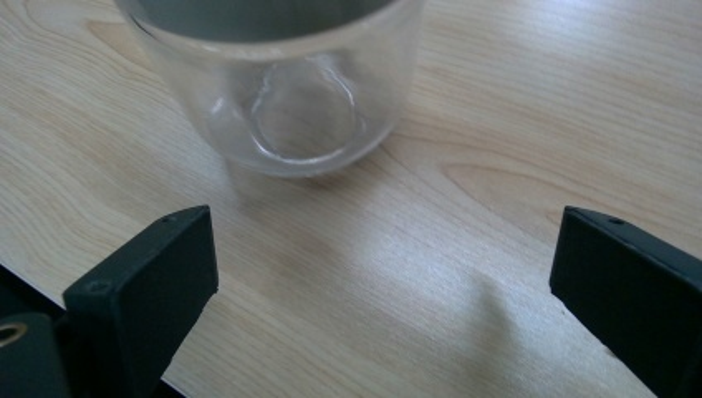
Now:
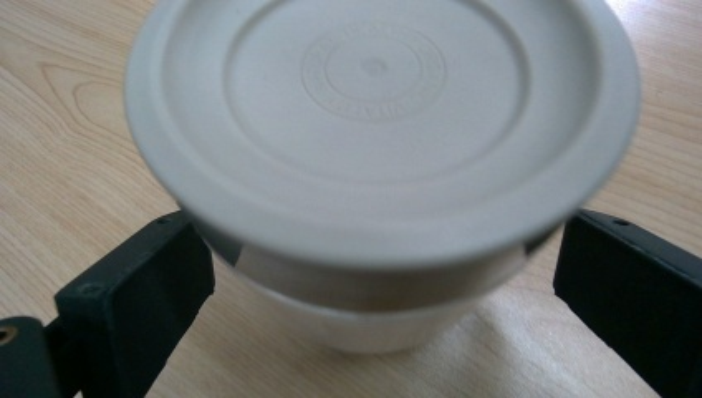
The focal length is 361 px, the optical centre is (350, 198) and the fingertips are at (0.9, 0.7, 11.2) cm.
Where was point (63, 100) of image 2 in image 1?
[14, 11]
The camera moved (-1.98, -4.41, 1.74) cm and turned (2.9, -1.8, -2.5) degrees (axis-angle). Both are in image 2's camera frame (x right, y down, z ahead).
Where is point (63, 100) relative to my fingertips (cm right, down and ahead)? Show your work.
Match in image 1: (14, 11)
Lens distortion: small
Without the rotation = (14, 11) rotated by (-2.9, 1.8, 2.5) degrees = (50, 25)
Shift in y = 25 - 100 = -75 px
Pixels from centre = 25 - 198 = -173 px
Depth = (focal length * move down - pixels from centre * move ahead) / shift = (361 * (-4.41) - (-173) * 1.74) / (-75) = (-1592.01 - (-301.02)) / (-75) = -1290.99 / (-75) = 17.2 cm
Right of the camera = (x - centre x) * depth / focal length = (63 - 350) * 17.2 / 361 = -13.7 cm
Down from the camera = (y - centre y) * depth / focal length = (100 - 198) * 17.2 / 361 = -4.7 cm
Offset = (right, down, depth) - fingertips = (-13.7, -4.7, 17.2) - (0.9, 0.7, 11.2) = (-14.6, -5.4, 6.0) cm
Between the fingers? no
